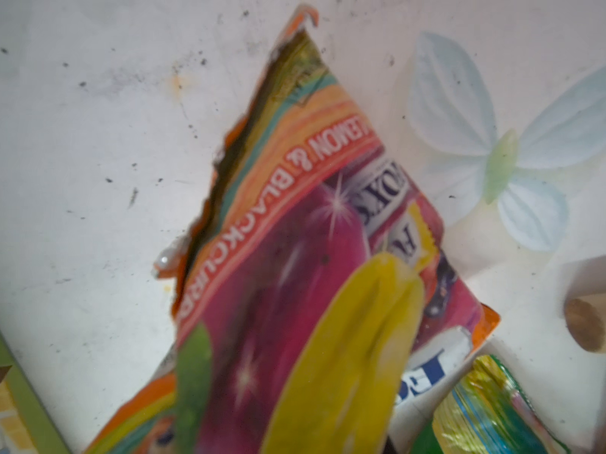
What's the distance to the point at <573, 209> from the camera position in cm? Roughly is fine. Leave out the unit.

12

How far does the point at <320, 41> sit from the point at <583, 366> in cm? Roughly is fine. Leave out the unit.

22

Guess how far the point at <481, 436> is from the lens. Measure in cm. Roughly is fine. Leave out the unit.

13

For the log: distance between the point at <481, 436> and the point at <183, 147> in cm? Roughly is fine. Leave out the unit.

21

How far does the camera sit from the point at <320, 41> in cm? Roughly is fine. Leave out the unit.

12

